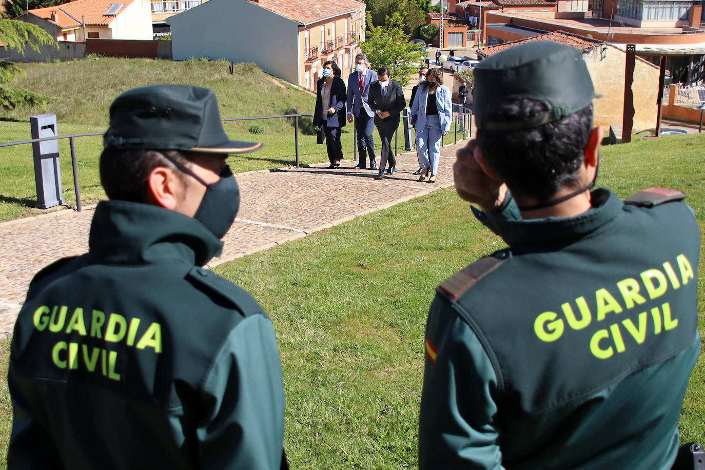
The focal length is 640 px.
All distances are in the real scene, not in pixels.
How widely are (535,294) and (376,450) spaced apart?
228 centimetres

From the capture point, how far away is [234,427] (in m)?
1.49

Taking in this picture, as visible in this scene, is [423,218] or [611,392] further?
[423,218]

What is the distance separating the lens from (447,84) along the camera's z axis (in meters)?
47.3

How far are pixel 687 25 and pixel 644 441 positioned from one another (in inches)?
2409

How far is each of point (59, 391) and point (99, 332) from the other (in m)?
0.19

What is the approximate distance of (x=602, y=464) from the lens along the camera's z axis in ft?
4.78

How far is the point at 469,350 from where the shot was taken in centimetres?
131

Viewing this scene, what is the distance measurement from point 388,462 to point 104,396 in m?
2.08

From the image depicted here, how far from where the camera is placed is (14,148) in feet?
47.7

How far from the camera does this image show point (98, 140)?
52.5ft

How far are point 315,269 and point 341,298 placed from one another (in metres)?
0.81

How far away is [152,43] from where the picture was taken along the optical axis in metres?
47.8

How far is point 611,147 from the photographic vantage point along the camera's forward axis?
537 inches

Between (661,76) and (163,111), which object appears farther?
(661,76)

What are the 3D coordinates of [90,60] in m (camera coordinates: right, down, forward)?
(-17.75, -11.80, 43.44)

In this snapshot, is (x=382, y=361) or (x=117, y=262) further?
(x=382, y=361)

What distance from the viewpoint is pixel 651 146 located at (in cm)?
1266

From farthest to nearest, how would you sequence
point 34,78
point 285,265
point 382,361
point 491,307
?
point 34,78, point 285,265, point 382,361, point 491,307

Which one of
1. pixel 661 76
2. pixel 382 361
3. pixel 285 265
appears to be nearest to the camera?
pixel 382 361

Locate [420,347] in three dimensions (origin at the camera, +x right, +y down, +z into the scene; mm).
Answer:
(468, 769, 4379)

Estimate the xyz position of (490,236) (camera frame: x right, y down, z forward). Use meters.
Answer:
(1.46, 0.01, 6.82)

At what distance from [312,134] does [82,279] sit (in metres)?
27.9
